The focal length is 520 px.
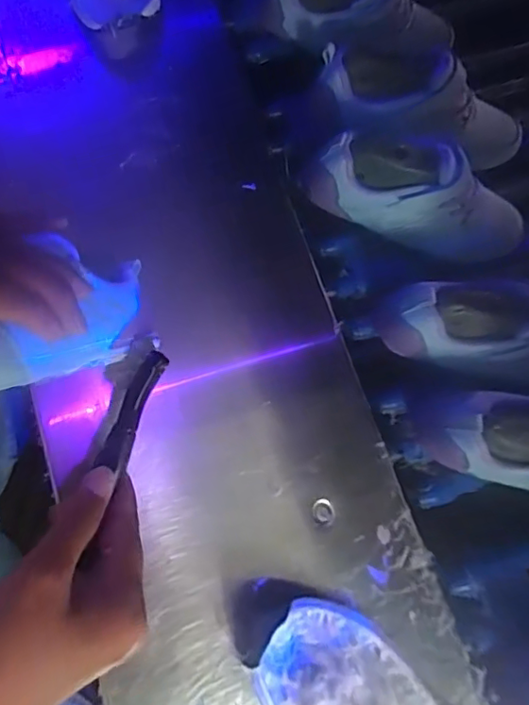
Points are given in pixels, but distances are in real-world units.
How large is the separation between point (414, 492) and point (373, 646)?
12.2 cm

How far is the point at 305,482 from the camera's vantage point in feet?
1.413

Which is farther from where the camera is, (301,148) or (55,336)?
(301,148)

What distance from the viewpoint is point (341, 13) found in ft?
1.439

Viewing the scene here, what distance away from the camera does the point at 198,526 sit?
39.8 cm

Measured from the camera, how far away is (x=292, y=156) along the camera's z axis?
47.7cm

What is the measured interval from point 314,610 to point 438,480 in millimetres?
162

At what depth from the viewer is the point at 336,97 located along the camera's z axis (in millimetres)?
442

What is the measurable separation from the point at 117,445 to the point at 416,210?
1.004 feet

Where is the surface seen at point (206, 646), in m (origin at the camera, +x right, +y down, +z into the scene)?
(-0.049, 0.183, 0.396)

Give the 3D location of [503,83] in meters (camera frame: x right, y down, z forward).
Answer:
(0.235, -0.285, 0.559)

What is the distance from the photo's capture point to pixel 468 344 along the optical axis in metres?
0.460

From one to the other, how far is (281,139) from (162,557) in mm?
356

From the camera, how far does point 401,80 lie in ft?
1.451

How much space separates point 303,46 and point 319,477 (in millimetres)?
376

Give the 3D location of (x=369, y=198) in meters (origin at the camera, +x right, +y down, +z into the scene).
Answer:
(0.081, -0.136, 0.450)

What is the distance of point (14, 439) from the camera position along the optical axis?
48.9 cm

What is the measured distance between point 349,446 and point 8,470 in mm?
311

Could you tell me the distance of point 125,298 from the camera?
0.327m

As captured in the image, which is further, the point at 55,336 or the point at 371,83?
the point at 371,83
